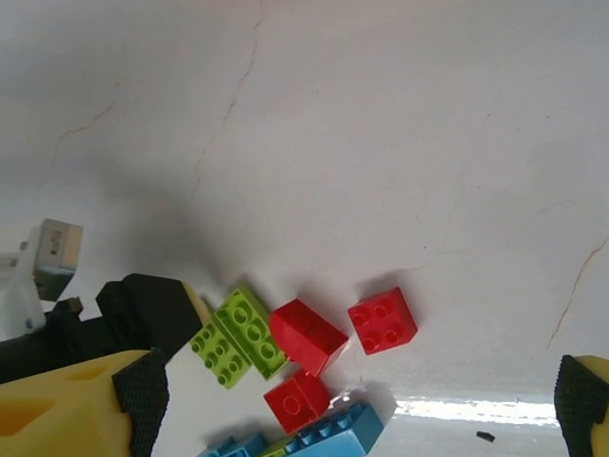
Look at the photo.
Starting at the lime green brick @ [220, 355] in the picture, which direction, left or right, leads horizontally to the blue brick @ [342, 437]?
right
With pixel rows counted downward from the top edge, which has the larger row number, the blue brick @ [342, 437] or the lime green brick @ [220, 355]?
the blue brick
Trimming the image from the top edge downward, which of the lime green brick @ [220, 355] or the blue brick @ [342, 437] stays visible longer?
the blue brick
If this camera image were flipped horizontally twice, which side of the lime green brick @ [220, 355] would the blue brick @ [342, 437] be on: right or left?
right
